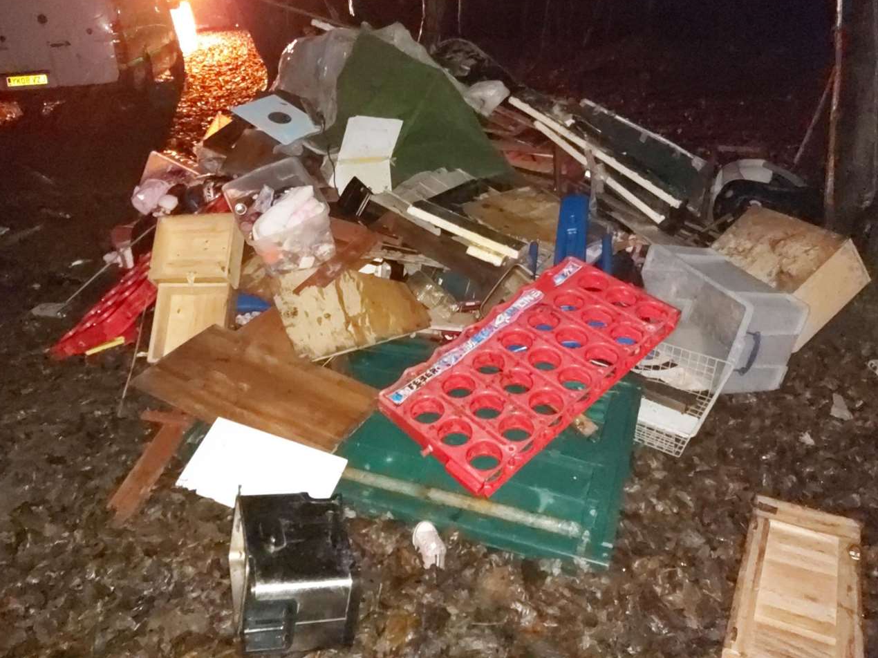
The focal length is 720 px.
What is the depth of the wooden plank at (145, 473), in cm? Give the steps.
Opposite edges: (181, 413), (114, 520)
Physical size ≈ 42.9 cm
Size in pixels = √((181 - 114)² + (520 - 413)²) = 126 px
Depth = focal length × physical size / size in pixels = 720 × 42.9 / 126 = 245.1 cm
